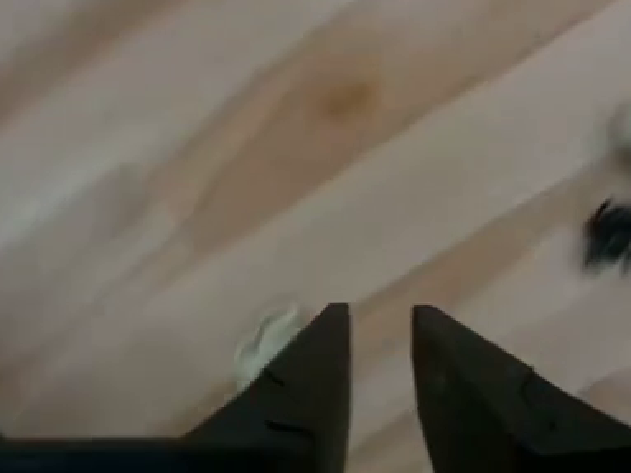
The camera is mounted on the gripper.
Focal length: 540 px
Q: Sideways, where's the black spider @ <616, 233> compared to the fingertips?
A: Right: 91 millimetres.
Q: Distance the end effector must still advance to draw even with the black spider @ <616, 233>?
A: Roughly 82 millimetres.
